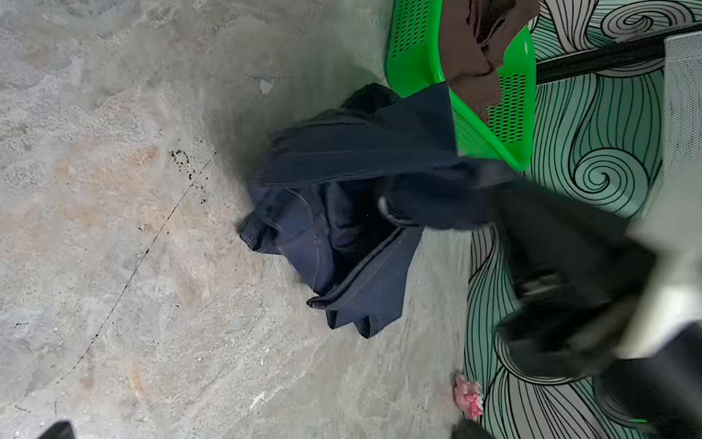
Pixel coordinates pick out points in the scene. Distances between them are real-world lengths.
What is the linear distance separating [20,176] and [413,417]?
625mm

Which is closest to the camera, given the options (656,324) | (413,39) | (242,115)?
(656,324)

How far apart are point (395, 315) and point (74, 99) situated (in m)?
0.44

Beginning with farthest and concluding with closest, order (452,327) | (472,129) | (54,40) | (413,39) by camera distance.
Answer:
(452,327) > (472,129) > (413,39) > (54,40)

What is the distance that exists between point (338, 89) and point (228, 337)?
1.073 ft

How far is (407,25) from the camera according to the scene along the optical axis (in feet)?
2.08

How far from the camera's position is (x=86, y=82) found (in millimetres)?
301

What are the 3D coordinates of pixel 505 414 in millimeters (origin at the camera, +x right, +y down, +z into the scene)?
(261, 321, 848)

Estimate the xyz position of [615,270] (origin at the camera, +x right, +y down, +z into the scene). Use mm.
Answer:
(122, 22, 235)

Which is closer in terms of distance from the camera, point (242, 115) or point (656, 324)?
point (656, 324)

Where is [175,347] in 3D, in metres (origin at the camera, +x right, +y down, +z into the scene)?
(-0.160, 0.109, 0.366)

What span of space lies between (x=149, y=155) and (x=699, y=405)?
37.1cm

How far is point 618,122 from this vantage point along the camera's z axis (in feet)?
2.87

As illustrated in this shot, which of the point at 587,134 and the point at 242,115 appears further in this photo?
the point at 587,134

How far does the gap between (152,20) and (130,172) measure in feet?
0.44

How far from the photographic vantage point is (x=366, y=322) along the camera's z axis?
0.56m

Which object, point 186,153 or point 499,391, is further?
point 499,391

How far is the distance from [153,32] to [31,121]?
0.13 metres

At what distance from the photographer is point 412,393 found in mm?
696

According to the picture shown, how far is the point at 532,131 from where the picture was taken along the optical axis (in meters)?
0.85

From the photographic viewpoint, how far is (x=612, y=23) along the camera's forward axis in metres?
0.84

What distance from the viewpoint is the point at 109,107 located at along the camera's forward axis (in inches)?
12.43

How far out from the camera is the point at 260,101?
1.482 feet
